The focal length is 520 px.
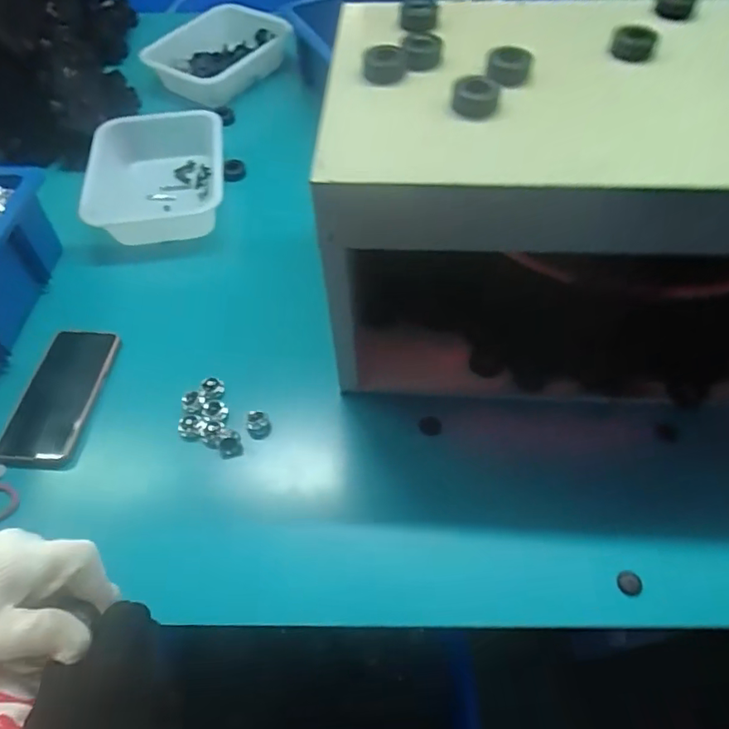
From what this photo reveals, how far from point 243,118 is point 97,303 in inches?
19.04

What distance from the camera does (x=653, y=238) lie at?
402 millimetres

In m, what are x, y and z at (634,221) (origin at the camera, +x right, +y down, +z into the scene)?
(0.201, -0.107, 0.387)

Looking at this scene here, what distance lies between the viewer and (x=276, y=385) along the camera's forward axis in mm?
926

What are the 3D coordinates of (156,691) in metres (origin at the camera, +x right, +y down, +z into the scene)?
(-0.116, 0.183, 0.291)

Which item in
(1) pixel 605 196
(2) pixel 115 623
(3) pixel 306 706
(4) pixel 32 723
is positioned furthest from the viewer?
(3) pixel 306 706

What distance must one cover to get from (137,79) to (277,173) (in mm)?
389

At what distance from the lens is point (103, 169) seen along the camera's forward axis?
0.83 meters

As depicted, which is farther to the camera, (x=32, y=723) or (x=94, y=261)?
(x=94, y=261)

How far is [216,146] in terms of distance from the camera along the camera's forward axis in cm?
88.1

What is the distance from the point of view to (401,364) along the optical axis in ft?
2.08

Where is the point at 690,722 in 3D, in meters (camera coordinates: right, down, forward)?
(0.673, 0.740, 1.072)

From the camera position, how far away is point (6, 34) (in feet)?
2.83

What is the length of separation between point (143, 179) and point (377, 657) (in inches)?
35.13

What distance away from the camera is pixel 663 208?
377 millimetres

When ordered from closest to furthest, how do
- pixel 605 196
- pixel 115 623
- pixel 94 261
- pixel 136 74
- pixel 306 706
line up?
pixel 115 623 < pixel 605 196 < pixel 94 261 < pixel 306 706 < pixel 136 74

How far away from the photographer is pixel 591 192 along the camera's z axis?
36.5cm

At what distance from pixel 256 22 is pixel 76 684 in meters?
1.27

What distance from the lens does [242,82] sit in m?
1.08

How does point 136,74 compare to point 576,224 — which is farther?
point 136,74

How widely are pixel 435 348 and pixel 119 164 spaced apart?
625 mm

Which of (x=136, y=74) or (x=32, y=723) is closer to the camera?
(x=32, y=723)

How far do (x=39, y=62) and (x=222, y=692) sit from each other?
1.08 m
